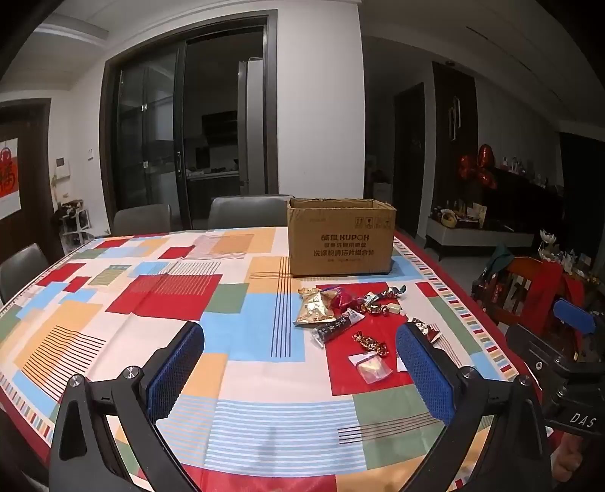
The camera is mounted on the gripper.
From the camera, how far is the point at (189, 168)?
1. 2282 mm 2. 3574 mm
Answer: 2.
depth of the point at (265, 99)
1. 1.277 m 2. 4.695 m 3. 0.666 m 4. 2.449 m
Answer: 1.
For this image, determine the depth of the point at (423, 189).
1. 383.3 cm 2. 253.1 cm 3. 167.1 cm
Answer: 2.
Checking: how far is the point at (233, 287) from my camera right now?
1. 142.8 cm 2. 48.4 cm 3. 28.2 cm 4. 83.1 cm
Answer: 2.
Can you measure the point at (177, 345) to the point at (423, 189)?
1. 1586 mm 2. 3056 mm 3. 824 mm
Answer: 2.
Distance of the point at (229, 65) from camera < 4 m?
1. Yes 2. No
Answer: 1.
